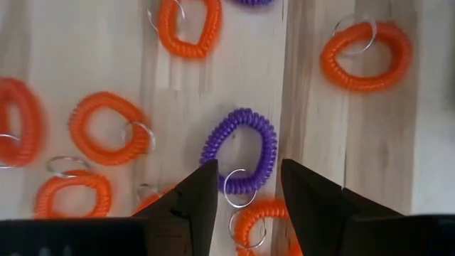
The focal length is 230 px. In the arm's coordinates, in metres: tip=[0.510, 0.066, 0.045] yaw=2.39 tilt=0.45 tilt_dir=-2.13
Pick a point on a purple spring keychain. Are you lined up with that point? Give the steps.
Purple spring keychain: pixel (247, 185)
Where the gripper would land: (253, 161)
Offset right in the image ≈ -0.004 m
Offset up in the image ≈ -0.015 m
Image right, in the arm's axes = (cos(yaw), sin(yaw)) = (cos(2.39), sin(2.39)) = (-0.731, 0.683)
Image up, in the arm's axes = (-sin(yaw), cos(yaw)) = (-0.683, -0.731)
Move = offset right × image right + offset up × image up = -0.004 × (-0.731, 0.683) + (-0.015) × (-0.683, -0.731) = (0.013, 0.008) m
Target = tip + move = (0.510, 0.066) + (0.013, 0.008) = (0.523, 0.074) m
Distance to move = √(0.013² + 0.008²) = 0.015 m
Lined up (within 0.02 m)? 0.015 < 0.02, so yes
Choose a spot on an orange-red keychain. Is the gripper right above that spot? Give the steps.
Orange-red keychain: pixel (18, 155)
Where the gripper would land: (253, 161)
Offset right in the image ≈ -0.166 m
Offset up in the image ≈ 0.002 m
Image right, in the arm's axes = (cos(yaw), sin(yaw)) = (cos(2.39), sin(2.39)) = (-0.731, 0.683)
Image up, in the arm's axes = (-sin(yaw), cos(yaw)) = (-0.683, -0.731)
Move = offset right × image right + offset up × image up = -0.166 × (-0.731, 0.683) + 0.002 × (-0.683, -0.731) = (0.120, -0.115) m
Target = tip + move = (0.510, 0.066) + (0.120, -0.115) = (0.630, -0.049) m
Distance to move = √(0.120² + (-0.115)²) = 0.166 m
Lined up (within 0.02 m)? 0.166 ≥ 0.02, so no
